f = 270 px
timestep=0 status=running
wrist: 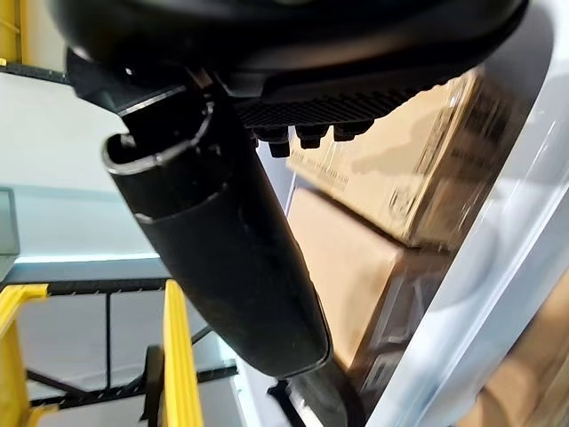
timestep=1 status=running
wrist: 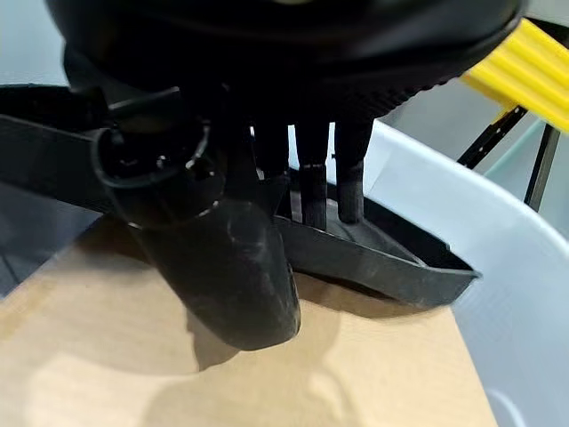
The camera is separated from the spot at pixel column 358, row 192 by 14.0 centimeters.
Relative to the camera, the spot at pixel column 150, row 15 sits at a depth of 4.3 centimeters.
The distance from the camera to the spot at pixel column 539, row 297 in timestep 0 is 15.4 centimeters.
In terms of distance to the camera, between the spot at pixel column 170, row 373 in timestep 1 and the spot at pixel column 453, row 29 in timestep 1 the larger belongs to the spot at pixel column 170, row 373 in timestep 1.
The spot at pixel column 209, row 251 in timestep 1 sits 6.2 centimeters from the camera.
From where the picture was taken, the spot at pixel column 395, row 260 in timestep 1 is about 13.4 centimeters away.
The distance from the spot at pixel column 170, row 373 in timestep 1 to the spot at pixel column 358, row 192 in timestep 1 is 11.5 centimeters.
